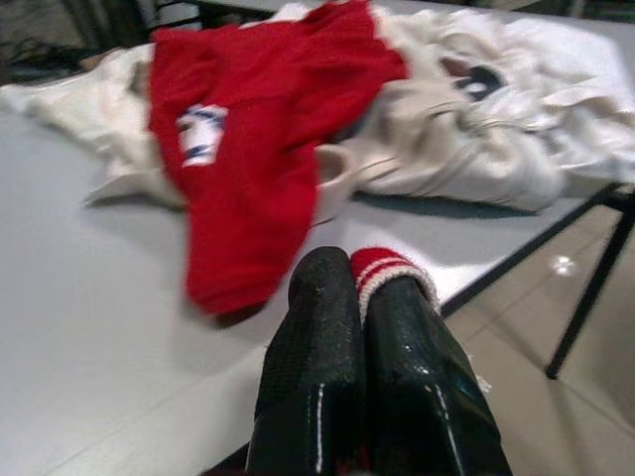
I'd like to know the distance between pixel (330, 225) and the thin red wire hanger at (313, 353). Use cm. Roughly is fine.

not in the image

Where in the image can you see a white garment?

(476, 130)

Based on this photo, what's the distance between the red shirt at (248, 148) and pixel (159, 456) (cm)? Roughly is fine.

around 16cm

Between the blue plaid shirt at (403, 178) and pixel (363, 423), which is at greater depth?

not visible

